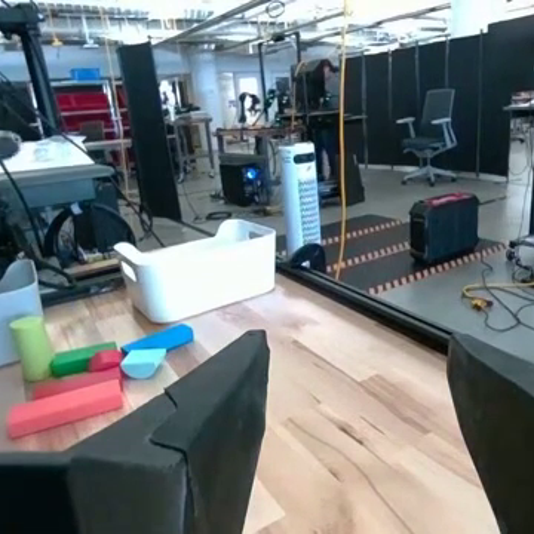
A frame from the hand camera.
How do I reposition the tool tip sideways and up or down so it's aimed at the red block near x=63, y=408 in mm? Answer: You'd go 229 millimetres left and 202 millimetres down.
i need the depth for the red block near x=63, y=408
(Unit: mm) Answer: It's roughly 414 millimetres from the lens.
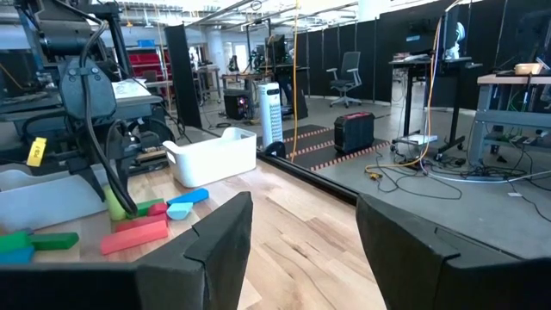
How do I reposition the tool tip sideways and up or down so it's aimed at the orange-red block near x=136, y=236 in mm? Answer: You'd go 225 millimetres left and 202 millimetres down.
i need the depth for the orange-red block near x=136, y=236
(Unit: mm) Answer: It's roughly 416 millimetres from the lens.
